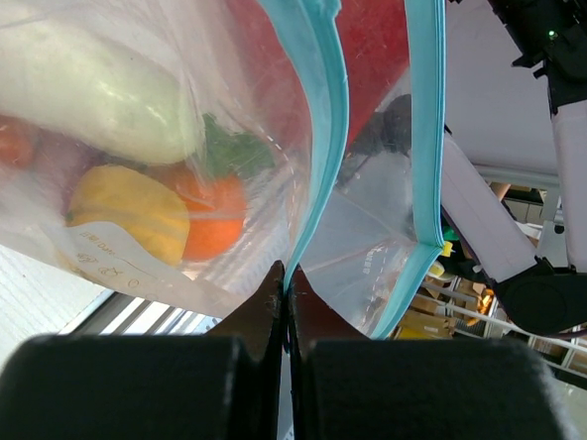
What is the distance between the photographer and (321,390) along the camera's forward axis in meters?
0.03

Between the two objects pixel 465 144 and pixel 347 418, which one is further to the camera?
pixel 465 144

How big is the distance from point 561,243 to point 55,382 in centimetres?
117.0

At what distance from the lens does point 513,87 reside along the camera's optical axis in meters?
0.70

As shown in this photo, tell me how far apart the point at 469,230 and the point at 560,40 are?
0.22 meters

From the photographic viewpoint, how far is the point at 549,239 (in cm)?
98.7

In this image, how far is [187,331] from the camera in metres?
0.41

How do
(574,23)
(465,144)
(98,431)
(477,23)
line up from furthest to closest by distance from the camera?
(465,144) → (477,23) → (574,23) → (98,431)

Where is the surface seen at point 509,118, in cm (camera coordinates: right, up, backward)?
(41.1, 19.5, -73.9)

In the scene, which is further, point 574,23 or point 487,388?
point 574,23

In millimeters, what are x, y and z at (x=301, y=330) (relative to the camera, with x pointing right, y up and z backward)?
(2, -24, -84)

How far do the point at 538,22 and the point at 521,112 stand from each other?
0.35m

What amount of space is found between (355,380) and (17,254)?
0.29 m

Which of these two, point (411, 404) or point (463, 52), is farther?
point (463, 52)

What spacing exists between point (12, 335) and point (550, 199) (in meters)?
1.05

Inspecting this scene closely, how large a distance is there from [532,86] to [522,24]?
308mm

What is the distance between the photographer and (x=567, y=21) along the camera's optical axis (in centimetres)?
40.5

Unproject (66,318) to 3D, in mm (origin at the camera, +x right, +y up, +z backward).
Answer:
(-174, -76, -294)

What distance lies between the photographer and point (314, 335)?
3.20 inches

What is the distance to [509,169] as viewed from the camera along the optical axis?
0.81 meters

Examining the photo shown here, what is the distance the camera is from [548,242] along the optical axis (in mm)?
993

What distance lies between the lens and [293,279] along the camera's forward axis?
124mm

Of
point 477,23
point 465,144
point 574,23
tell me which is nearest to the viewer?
point 574,23
